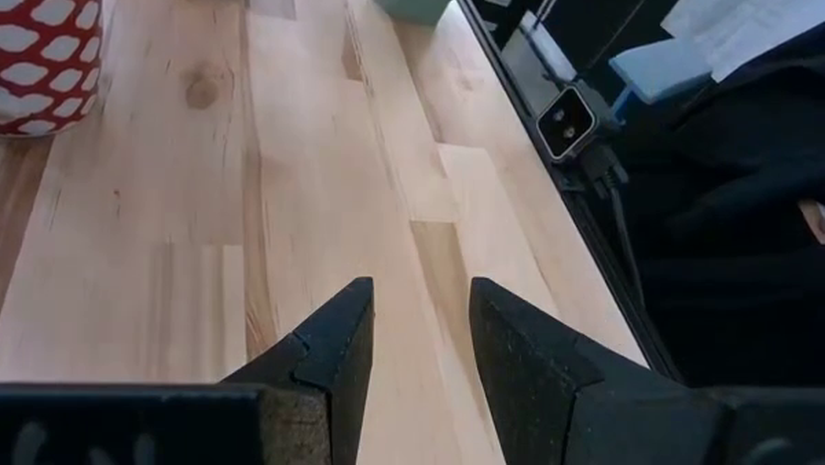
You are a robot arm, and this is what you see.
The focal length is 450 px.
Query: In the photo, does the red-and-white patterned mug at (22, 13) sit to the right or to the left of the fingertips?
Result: left
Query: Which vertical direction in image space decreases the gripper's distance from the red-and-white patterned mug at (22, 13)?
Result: up
